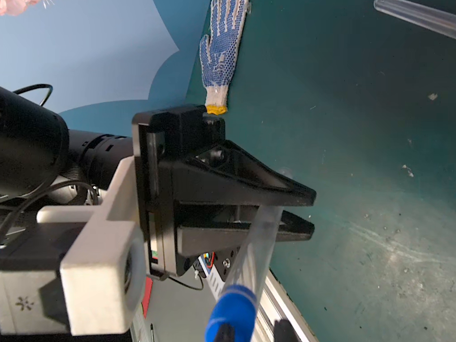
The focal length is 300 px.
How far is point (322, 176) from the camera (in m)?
0.339
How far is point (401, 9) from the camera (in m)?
0.277
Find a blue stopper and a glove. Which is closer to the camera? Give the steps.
Blue stopper: pixel (233, 312), depth: about 9.5 cm
Glove: pixel (218, 45), depth: about 54.5 cm
Comparison: 9.5 < 54.5
Answer: blue stopper
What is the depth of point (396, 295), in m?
0.264
